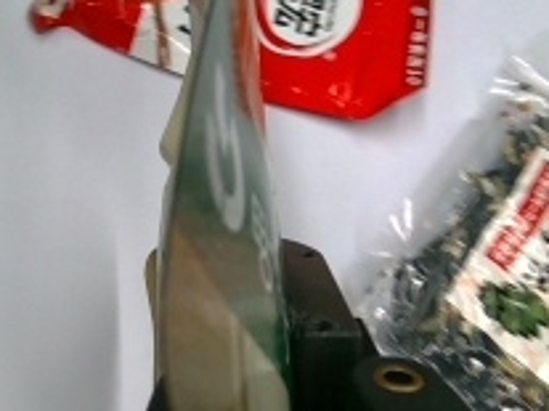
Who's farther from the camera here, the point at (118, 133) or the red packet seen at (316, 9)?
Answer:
Out of the point at (118, 133) and the red packet seen at (316, 9), the one further from the camera is the red packet seen at (316, 9).
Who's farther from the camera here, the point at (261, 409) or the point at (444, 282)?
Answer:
Out of the point at (261, 409) and the point at (444, 282), the one further from the camera is the point at (444, 282).
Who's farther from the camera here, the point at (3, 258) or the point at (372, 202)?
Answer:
Out of the point at (3, 258) and the point at (372, 202), the one further from the camera is the point at (372, 202).
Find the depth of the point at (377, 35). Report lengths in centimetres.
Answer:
The distance from the camera to the point at (377, 35) is 34.1 centimetres.
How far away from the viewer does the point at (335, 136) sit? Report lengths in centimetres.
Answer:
Looking through the camera, the point at (335, 136) is about 31.7 centimetres away.
